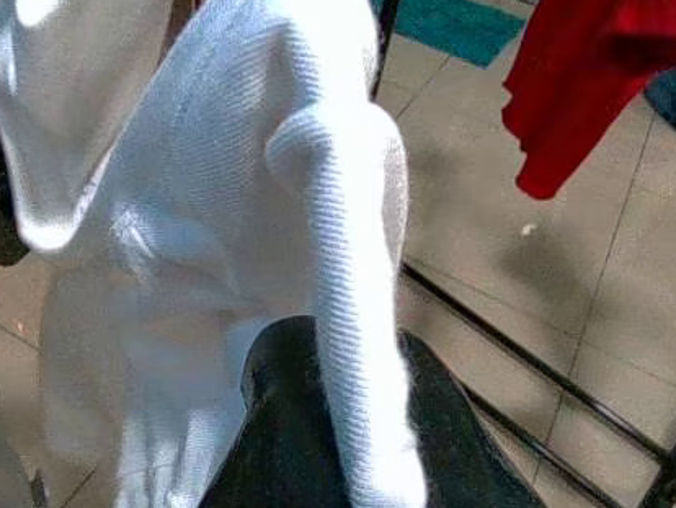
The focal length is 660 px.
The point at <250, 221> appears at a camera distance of 3.9 inches.
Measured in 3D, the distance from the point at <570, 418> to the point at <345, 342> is 40.4 inches.
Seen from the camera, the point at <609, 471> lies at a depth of 37.3 inches.
